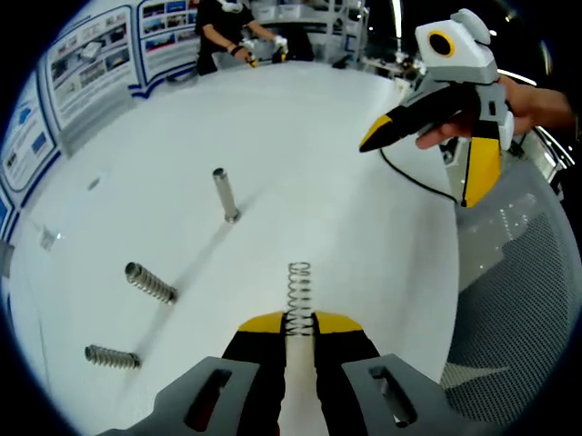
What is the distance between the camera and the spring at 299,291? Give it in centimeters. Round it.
Roughly 14 centimeters from the viewpoint.

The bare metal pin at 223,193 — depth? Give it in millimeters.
153 millimeters, roughly.

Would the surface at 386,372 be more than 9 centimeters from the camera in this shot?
no

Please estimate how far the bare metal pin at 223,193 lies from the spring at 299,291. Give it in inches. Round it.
It comes to 4 inches.

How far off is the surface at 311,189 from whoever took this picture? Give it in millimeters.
About 213 millimeters from the camera.

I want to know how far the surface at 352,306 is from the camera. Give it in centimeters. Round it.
The surface at 352,306 sits about 14 centimeters away.

